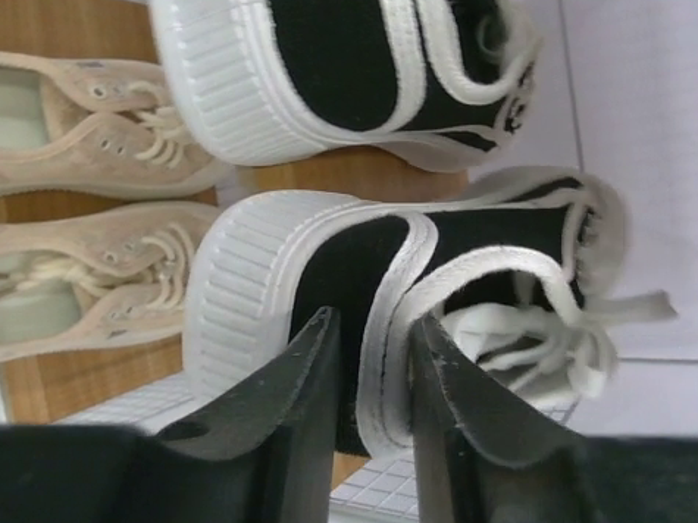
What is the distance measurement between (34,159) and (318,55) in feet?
0.73

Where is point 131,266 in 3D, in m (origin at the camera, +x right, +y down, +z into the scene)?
(-0.129, 0.003, 0.351)

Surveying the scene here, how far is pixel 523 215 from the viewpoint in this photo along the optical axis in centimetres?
16.0

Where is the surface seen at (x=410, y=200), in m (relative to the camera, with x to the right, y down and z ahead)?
(0.031, -0.030, 0.281)

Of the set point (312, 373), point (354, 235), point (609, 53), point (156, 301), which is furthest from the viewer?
point (609, 53)

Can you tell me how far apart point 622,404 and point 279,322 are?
35.1 centimetres

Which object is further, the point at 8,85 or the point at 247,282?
the point at 8,85

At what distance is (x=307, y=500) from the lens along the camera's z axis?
8.5 centimetres

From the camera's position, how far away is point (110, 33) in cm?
43.1

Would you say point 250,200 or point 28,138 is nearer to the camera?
point 250,200

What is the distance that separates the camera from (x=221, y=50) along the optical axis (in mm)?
157

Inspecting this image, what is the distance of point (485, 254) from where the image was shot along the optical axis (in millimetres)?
148

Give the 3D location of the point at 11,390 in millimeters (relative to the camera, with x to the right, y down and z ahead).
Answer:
(-209, 80, 372)

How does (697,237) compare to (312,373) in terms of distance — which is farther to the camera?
(697,237)

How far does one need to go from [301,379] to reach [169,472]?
56 mm

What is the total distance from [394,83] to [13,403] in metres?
0.34

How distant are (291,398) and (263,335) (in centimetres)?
6.8

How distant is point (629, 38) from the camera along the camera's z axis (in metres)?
0.40

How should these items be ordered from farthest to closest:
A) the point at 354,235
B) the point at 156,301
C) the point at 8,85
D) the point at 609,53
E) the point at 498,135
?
the point at 609,53 > the point at 156,301 > the point at 8,85 > the point at 498,135 > the point at 354,235

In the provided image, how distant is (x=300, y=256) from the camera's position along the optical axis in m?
0.16

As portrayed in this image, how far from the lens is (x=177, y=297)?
1.265ft

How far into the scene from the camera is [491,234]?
5.99 inches

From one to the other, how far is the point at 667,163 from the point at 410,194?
0.775ft
